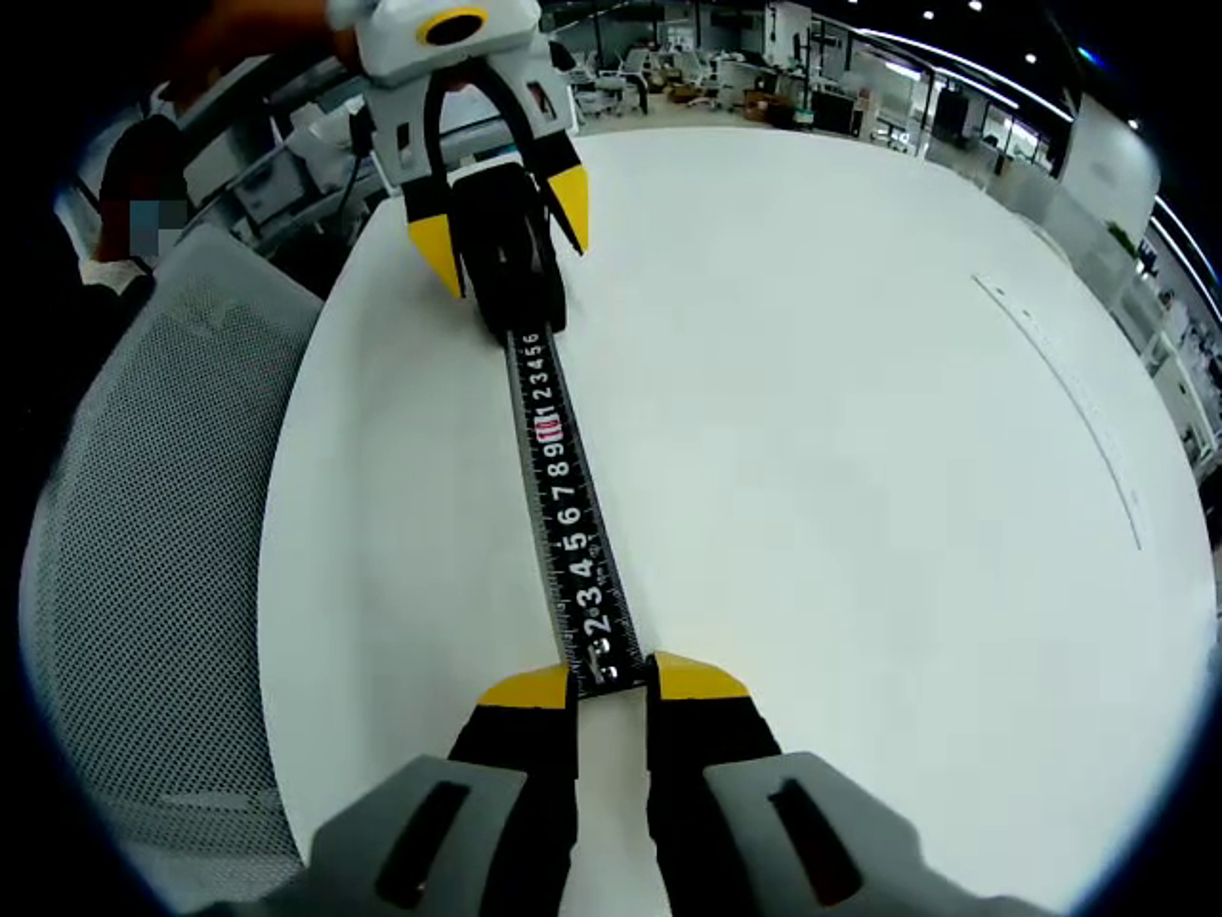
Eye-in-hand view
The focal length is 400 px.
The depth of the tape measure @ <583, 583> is 13.1 centimeters.
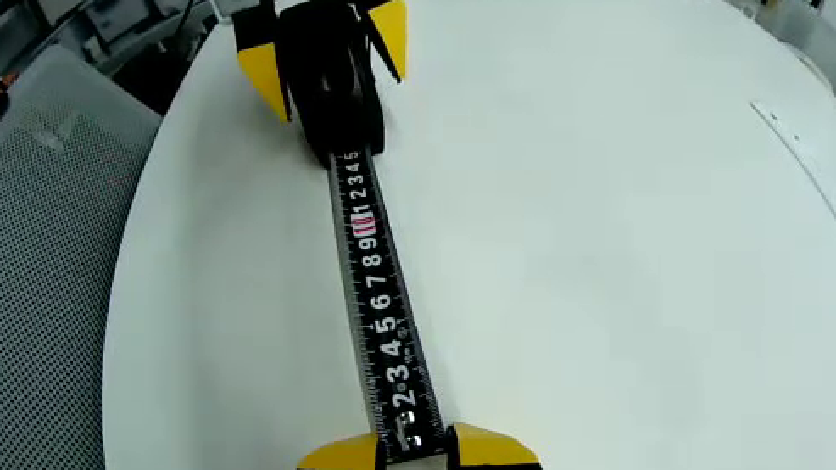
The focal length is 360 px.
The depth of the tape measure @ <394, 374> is 12.9 centimeters.
